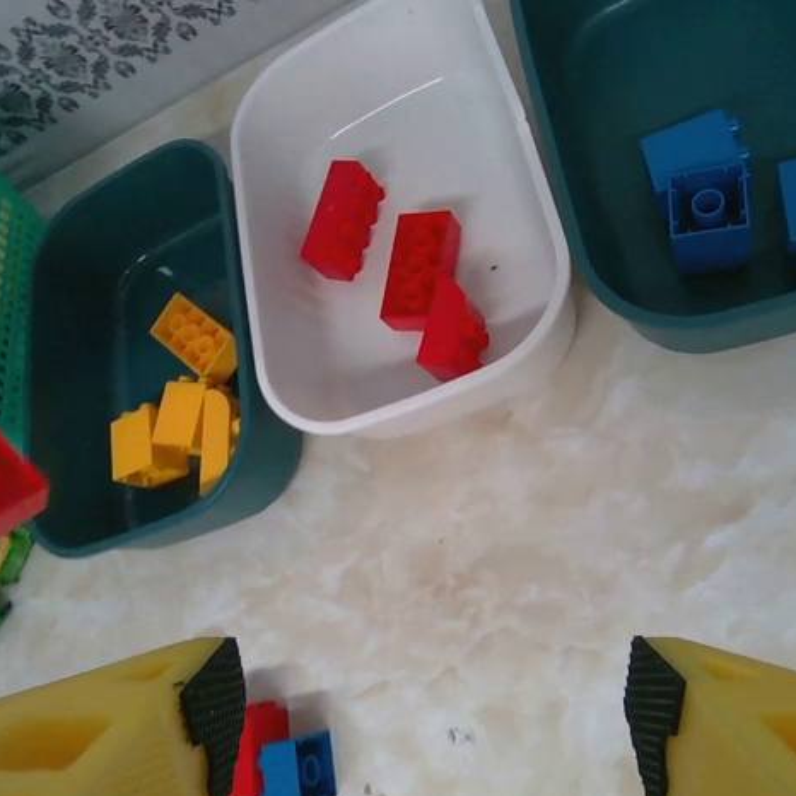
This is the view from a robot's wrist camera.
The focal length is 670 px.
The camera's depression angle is 58 degrees.
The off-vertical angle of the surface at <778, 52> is 90 degrees.
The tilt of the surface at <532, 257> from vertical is 86 degrees.
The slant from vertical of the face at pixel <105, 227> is 6 degrees.
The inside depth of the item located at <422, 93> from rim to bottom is 63 mm.
